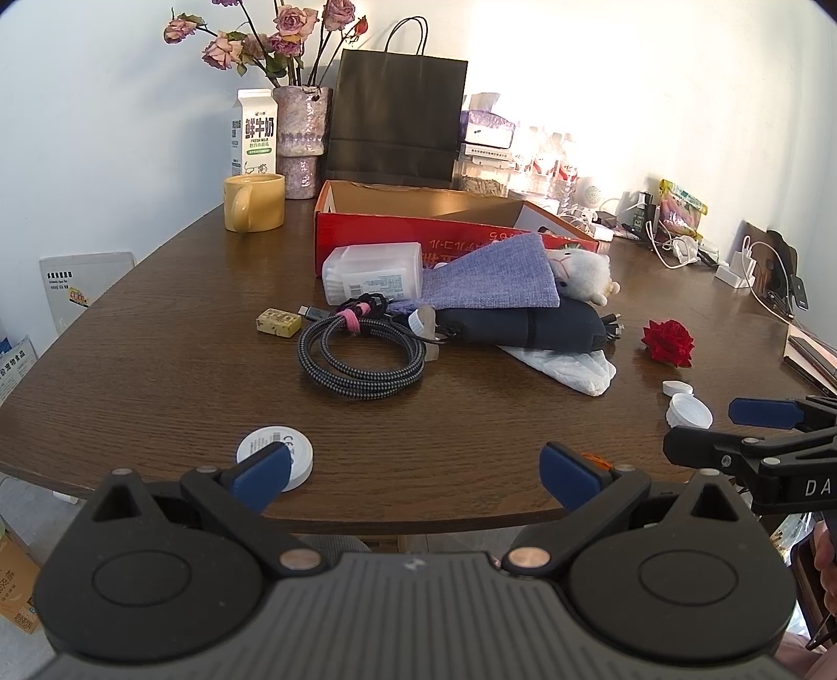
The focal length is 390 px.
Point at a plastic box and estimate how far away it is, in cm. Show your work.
Location: (376, 268)
Edge pixels: (322, 276), (421, 269)
Apparent span = √((421 - 322)² + (276 - 269)²) = 99 px
Physical span ≈ 8.5 cm
Depth = focal length · physical span / apparent span = 390 · 8.5 / 99 = 33.5 cm
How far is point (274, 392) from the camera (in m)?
0.241
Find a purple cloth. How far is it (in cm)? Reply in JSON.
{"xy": [510, 272], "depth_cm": 33.5}
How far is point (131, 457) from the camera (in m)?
0.173
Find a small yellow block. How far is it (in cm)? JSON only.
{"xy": [274, 322], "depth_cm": 29.1}
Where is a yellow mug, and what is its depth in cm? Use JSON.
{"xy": [254, 199], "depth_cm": 49.3}
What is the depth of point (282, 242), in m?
0.492
